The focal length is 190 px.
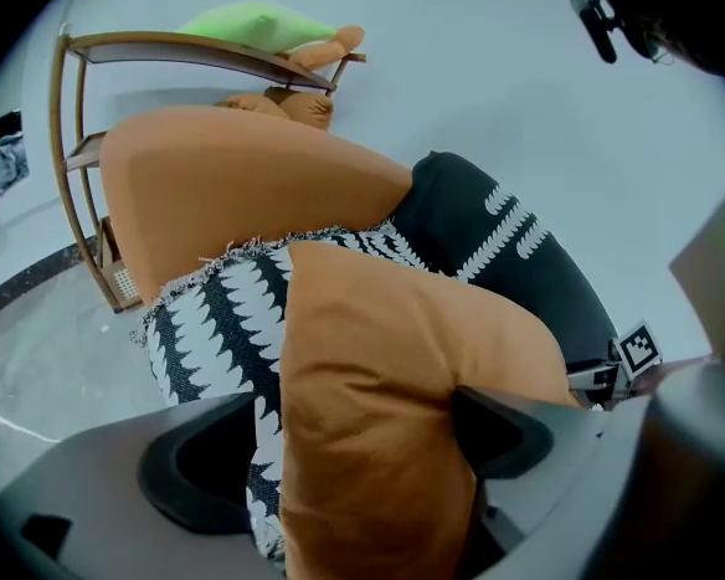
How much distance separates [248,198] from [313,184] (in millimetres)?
91

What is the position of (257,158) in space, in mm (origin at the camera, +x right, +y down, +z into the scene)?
(-111, -142, 164)

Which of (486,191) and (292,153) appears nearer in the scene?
(292,153)

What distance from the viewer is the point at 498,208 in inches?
15.60

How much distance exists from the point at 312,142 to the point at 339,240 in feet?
0.517

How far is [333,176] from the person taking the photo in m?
0.258

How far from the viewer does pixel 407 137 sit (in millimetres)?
519

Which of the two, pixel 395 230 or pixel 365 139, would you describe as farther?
pixel 365 139

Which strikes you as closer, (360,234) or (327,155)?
(327,155)

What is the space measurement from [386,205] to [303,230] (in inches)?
8.78

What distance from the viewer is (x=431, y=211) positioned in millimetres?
472

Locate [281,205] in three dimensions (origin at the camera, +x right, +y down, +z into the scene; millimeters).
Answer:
(-107, -113, 227)

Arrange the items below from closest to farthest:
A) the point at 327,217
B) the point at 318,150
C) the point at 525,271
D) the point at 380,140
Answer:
the point at 318,150, the point at 327,217, the point at 525,271, the point at 380,140

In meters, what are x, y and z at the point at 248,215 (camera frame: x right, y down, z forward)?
(-0.139, -0.093, 0.204)

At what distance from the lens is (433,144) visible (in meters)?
0.487

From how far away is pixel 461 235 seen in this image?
1.472 ft

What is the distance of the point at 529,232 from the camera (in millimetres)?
368

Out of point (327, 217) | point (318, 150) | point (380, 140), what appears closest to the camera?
point (318, 150)

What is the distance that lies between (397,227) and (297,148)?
1.128 ft

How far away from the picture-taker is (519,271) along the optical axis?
0.392 m

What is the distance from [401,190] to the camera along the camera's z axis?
417 millimetres

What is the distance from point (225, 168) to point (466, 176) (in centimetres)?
52.2

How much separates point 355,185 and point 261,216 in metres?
0.167
